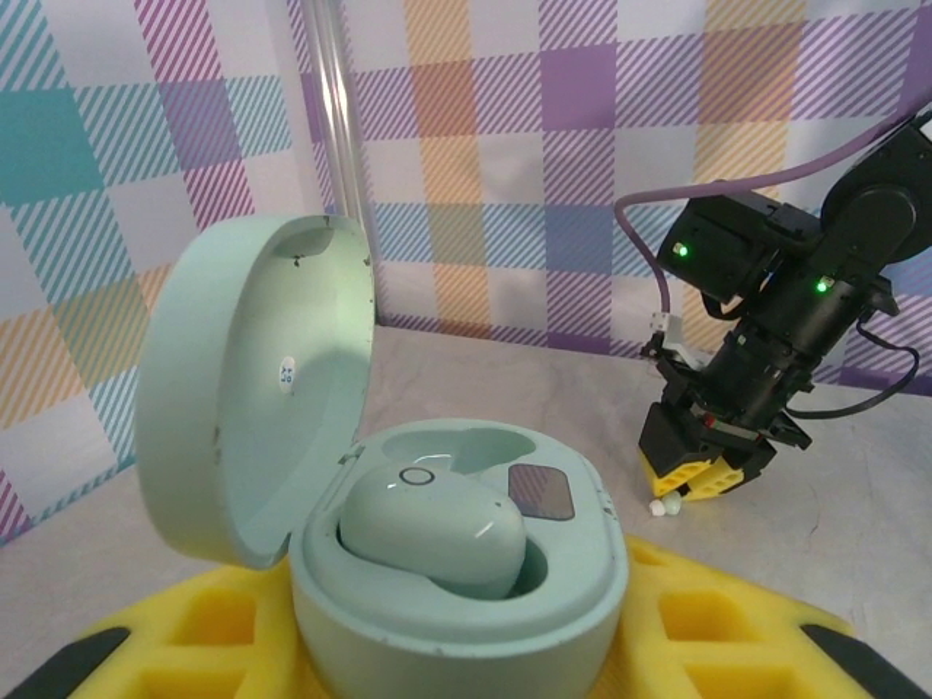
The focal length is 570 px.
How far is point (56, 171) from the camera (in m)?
0.51
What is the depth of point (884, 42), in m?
0.52
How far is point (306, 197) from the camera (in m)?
0.79
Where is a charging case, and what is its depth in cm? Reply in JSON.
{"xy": [437, 637], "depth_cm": 6.1}
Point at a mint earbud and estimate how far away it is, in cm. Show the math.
Position in the image: (433, 536)
Edge pixels: (350, 493), (525, 557)
Size in the image = sqrt((525 - 350)^2 + (557 - 493)^2) = 186 px
Physical size ≈ 2.4 cm
Depth = focal length * physical size / size in the image = 570 * 2.4 / 186 = 7.4 cm
